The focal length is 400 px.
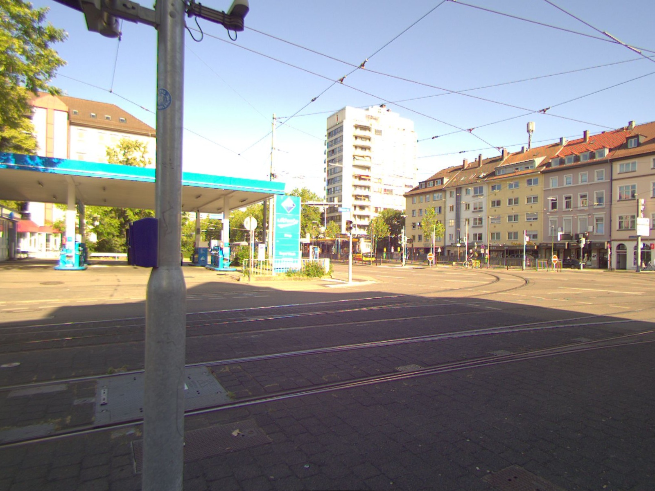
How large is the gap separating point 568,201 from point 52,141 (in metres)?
69.4

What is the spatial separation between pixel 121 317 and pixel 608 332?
8.85m

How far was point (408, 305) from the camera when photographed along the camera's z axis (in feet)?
31.7

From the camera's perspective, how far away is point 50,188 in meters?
26.1

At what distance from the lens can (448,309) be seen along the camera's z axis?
9322 millimetres

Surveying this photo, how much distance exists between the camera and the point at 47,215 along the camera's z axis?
4951 centimetres

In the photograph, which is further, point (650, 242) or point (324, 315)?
point (650, 242)

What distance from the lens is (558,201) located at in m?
59.8

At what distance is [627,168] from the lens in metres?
51.6

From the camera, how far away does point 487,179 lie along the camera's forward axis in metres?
71.3

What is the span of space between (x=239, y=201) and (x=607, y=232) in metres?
50.2

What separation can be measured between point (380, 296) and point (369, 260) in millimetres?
32856

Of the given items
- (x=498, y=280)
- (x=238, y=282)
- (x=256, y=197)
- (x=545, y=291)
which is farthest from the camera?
(x=256, y=197)

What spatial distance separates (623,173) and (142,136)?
64929 mm

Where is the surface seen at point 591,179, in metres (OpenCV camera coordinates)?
(37.24, -8.91, 55.52)

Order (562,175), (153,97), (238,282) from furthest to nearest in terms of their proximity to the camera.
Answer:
(562,175), (238,282), (153,97)

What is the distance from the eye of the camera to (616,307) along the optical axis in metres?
10.1

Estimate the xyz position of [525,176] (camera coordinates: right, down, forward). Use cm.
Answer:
(3249, -1082, 6518)

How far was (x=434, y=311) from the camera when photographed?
883cm

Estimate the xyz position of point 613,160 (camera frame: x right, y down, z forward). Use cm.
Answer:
(3863, -1104, 5321)

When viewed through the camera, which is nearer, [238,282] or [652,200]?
[238,282]

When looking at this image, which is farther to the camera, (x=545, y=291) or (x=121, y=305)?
(x=545, y=291)

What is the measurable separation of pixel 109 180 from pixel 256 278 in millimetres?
11099
